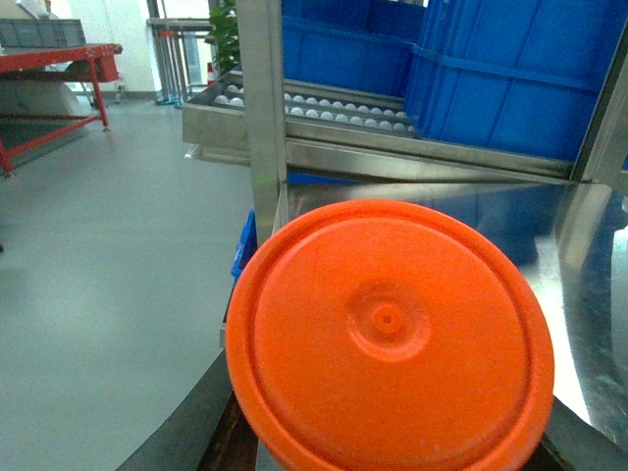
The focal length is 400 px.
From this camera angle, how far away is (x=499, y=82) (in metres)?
0.744

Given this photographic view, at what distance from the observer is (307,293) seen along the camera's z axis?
0.211 feet

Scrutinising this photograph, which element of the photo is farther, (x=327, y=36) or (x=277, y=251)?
(x=327, y=36)

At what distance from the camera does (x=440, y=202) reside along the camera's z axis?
0.673m

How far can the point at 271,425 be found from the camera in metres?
0.061

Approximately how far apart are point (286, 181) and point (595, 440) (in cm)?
70.4

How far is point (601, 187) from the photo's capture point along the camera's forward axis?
734 millimetres

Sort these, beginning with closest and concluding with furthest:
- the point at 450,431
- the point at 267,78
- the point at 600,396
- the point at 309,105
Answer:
the point at 450,431, the point at 600,396, the point at 267,78, the point at 309,105

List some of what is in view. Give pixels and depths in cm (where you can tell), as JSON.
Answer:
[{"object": "red-framed bench", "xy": [49, 60]}, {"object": "round orange lid-topped container", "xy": [388, 334], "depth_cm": 6.4}]

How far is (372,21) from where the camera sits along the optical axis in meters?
1.093

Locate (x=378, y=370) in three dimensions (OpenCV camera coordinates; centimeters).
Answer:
(0.9, 2.1, 6.3)

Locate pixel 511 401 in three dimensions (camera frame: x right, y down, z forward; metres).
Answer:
(0.030, 0.025, 0.062)

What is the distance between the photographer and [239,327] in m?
0.064

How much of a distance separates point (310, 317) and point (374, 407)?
0.017 m

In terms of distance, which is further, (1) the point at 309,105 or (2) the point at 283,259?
(1) the point at 309,105

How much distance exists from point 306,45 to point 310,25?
123 mm

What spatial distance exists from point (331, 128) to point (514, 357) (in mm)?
721

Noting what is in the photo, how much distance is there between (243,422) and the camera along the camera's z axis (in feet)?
0.235
